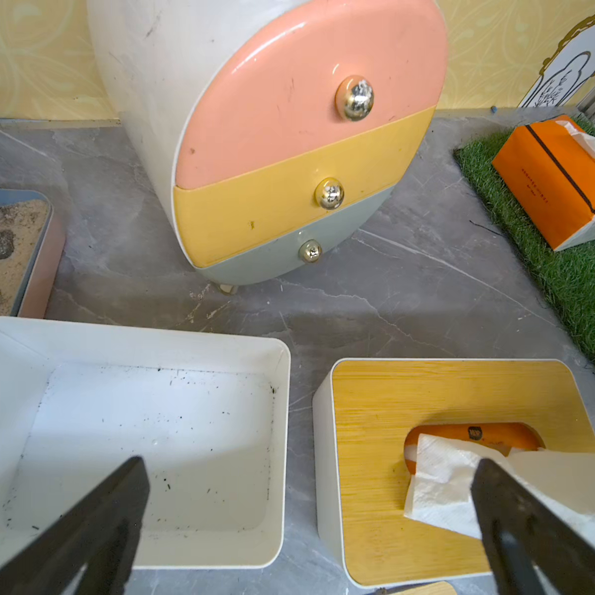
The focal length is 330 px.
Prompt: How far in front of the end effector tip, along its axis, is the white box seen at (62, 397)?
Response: 156 millimeters more.

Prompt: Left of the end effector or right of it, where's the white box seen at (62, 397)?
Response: Easy: left.

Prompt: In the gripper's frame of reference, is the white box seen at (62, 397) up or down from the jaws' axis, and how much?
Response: Move 123 millimeters down.

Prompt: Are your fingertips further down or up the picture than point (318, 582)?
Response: In the picture, the fingertips appear further up.

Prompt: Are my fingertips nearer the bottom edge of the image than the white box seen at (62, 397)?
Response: Yes.

